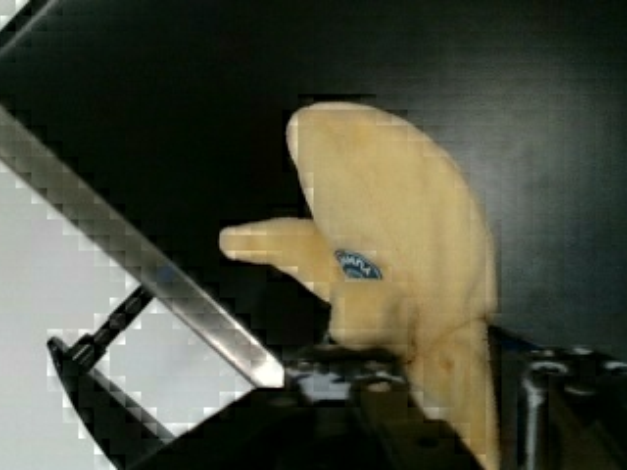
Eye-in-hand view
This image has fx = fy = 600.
1. From where this photo was taken, how far away is the surface at <371, 431>?
1. 9 cm 2. 18 cm
1.
2. From where this photo was taken, how far away is the surface at <192, 437>?
1. 37 cm 2. 10 cm 3. 24 cm 4. 15 cm
2.
3. From where this photo was taken, how far away is the surface at <614, 408>?
1. 23 cm 2. 11 cm
2.
4. From where this photo was taken, how far away is the surface at <51, 410>?
1. 10 cm 2. 84 cm 3. 20 cm 4. 41 cm
4.
5. From where this photo was taken, how far away is the surface at <177, 449>?
1. 78 cm 2. 9 cm 3. 19 cm 4. 38 cm
2.
6. From where this photo was taken, how far away is the surface at <398, 435>?
1. 5 cm 2. 9 cm
2.
7. Could you estimate how far the surface at <567, 425> is from the camera?
1. 11 cm 2. 18 cm
1.
8. How far do you reckon the surface at <398, 435> is from the surface at <51, 410>?
1. 5 cm 2. 39 cm 3. 10 cm 4. 20 cm
2.
